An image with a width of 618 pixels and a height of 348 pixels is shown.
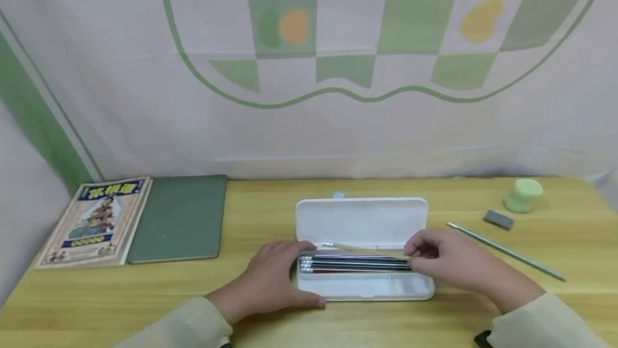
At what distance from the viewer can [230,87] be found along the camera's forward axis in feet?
1.740

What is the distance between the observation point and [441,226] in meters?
0.603

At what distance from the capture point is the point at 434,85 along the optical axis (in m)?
0.525

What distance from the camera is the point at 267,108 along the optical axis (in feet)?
1.865

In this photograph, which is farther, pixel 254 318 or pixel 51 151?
pixel 51 151

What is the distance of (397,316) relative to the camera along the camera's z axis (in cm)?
48.4

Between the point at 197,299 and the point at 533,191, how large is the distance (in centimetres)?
56.3

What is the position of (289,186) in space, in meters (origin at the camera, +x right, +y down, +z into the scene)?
(-0.039, 0.028, 0.699)

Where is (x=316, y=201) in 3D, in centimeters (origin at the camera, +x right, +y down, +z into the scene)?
(1.2, 4.9, 53.7)

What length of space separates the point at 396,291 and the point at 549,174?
413mm

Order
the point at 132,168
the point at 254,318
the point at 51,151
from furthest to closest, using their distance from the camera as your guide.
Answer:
the point at 132,168
the point at 51,151
the point at 254,318

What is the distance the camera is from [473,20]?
1.509 ft

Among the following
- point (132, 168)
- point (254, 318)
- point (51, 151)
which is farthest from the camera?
point (132, 168)

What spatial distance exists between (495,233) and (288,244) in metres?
0.351

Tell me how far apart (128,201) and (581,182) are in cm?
85.2

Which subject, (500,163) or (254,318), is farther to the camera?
(500,163)

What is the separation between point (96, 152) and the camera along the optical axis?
0.649 metres

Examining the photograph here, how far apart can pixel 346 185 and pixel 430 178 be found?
174mm

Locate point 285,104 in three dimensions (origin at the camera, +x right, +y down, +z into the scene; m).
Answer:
(-0.037, -0.121, 0.562)

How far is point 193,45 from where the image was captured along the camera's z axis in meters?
0.481

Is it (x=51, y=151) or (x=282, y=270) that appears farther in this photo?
(x=51, y=151)

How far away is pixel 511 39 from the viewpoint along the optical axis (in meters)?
0.485

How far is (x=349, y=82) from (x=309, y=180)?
0.252 m
